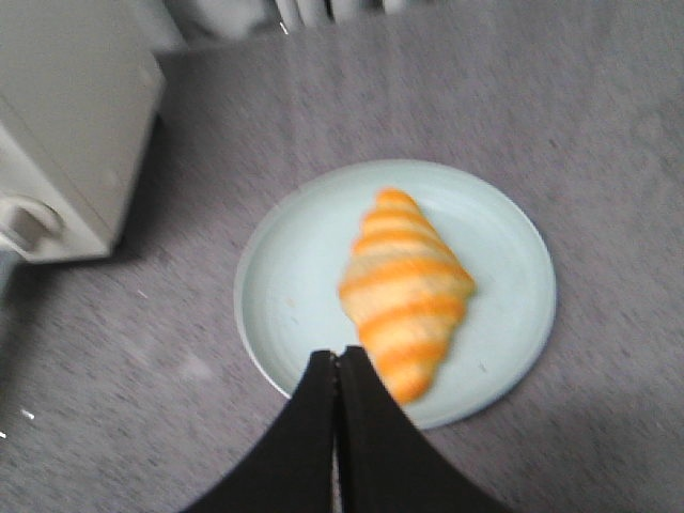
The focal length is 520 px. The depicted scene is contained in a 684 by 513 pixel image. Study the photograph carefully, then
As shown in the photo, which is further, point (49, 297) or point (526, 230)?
point (49, 297)

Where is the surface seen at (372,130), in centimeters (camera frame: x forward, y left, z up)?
(45.7, -2.3, 10.0)

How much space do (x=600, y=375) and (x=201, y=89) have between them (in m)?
0.433

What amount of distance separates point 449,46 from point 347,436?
19.47 inches

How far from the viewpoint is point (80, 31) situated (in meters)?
0.358

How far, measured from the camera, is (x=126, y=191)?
40.0cm

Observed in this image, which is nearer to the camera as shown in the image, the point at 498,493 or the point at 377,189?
the point at 498,493

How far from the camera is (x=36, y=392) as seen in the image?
35.4 centimetres

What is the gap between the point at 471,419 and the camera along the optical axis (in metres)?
0.307

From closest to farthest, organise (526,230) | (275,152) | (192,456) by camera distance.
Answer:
(192,456) → (526,230) → (275,152)

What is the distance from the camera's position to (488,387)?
12.06 inches

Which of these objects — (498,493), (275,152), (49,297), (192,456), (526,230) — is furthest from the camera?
(275,152)

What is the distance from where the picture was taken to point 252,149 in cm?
46.5

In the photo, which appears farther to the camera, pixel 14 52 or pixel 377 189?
pixel 377 189

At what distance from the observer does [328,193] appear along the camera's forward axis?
1.302 feet

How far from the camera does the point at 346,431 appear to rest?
8.4cm

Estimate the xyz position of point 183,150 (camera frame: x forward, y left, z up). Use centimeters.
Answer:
(47.7, 14.8, 8.6)

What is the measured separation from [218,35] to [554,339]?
49.5 centimetres

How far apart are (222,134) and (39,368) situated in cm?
24.2

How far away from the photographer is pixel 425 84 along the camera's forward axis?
19.01 inches

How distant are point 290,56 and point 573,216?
32.4 centimetres

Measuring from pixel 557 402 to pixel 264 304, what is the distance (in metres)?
0.194

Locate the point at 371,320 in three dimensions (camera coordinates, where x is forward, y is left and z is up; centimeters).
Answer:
(31.8, -1.5, -4.5)
